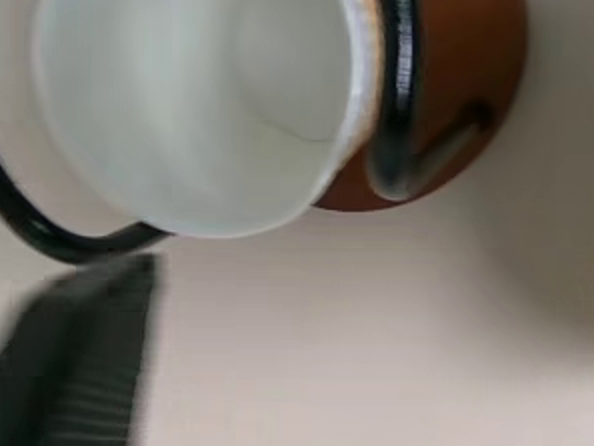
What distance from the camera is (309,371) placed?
0.902 ft

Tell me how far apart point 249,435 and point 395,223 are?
100 millimetres

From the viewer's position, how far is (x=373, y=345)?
265mm

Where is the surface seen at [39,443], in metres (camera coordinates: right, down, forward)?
(-0.022, 0.018, 0.066)

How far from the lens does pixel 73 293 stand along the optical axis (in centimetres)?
8.4

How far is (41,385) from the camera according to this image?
2.73 inches

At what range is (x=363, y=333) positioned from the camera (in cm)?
26.5

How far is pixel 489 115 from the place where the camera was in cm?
23.1

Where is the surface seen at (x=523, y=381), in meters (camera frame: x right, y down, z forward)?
(0.072, 0.050, 0.251)

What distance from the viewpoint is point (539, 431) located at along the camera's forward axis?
0.253m

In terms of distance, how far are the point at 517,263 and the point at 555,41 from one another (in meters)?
0.067

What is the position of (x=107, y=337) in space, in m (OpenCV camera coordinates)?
(-0.019, 0.012, 0.081)

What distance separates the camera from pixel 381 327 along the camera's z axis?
0.859 ft

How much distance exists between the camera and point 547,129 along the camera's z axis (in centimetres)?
23.2
